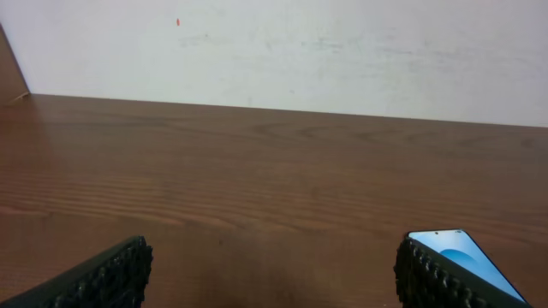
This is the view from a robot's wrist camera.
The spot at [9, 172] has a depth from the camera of 377 mm.
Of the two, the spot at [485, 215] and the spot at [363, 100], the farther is the spot at [363, 100].
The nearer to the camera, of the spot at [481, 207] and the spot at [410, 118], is the spot at [481, 207].
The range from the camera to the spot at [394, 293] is 262 mm.
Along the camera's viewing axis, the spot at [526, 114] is 615 mm out.
